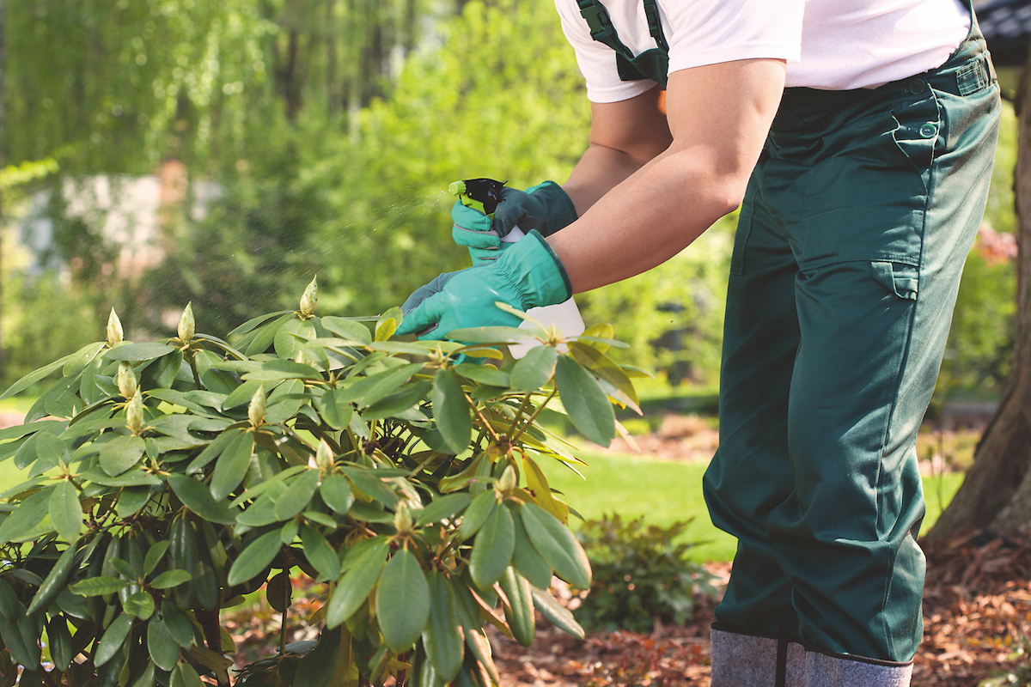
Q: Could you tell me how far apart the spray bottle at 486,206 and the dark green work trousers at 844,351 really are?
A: I'd say 0.57 m.
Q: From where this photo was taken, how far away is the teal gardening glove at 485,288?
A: 1.58 m from the camera.
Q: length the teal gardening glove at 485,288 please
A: Around 0.23 m long.
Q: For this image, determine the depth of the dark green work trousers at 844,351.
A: Estimated at 1.62 m.
